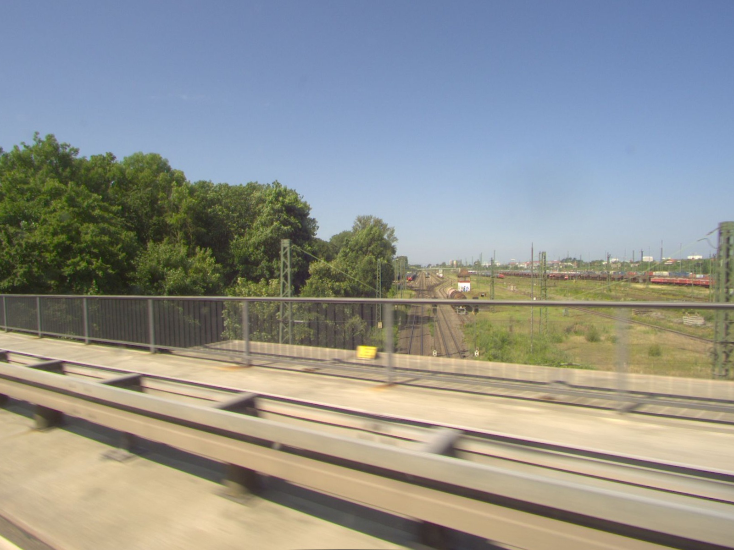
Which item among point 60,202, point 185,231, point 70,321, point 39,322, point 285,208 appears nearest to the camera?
point 70,321

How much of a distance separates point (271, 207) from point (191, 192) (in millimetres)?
10424

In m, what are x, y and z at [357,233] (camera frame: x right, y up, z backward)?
(-1.76, 6.89, -78.00)

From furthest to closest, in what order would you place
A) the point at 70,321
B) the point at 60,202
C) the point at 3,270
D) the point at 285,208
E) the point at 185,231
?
1. the point at 285,208
2. the point at 185,231
3. the point at 60,202
4. the point at 3,270
5. the point at 70,321

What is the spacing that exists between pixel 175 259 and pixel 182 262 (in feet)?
3.78

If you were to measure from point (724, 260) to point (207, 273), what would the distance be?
3887 centimetres

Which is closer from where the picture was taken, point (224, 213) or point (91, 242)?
point (91, 242)

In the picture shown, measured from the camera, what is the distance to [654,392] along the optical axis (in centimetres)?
3570

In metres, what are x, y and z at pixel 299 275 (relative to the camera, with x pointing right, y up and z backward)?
(-10.21, -0.01, -66.95)

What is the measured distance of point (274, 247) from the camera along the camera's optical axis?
2417 inches

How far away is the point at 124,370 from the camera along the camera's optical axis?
650 cm

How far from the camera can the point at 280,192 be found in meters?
61.5

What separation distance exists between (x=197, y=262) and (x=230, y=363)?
39.9 m

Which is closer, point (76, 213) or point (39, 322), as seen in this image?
point (39, 322)

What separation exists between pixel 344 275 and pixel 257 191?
86.8 feet

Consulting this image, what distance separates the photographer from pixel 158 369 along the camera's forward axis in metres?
6.53

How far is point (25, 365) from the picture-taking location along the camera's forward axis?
409 cm

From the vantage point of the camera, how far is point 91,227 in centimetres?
3266

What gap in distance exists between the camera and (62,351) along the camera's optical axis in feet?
26.9

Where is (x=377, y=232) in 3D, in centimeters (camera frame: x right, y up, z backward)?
(159, 688, -7548)

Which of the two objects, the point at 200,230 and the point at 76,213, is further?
the point at 200,230

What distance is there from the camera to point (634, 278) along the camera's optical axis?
18.3 metres

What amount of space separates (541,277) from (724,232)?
4303cm
